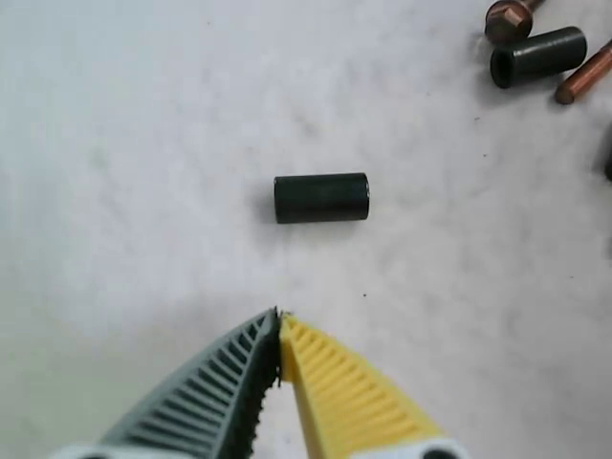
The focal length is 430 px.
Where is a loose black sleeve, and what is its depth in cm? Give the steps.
Location: (322, 198)
Opposite edges: (275, 200), (369, 196)
Size in pixels = sqrt((369 - 275)**2 + (200 - 196)**2) = 94 px
True size ~ 3.4 cm
Distance from the camera = focal length * true size / size in pixels = 430 * 3.4 / 94 = 15.6 cm
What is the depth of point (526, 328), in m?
0.151
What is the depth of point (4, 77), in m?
0.185
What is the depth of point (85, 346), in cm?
14.9
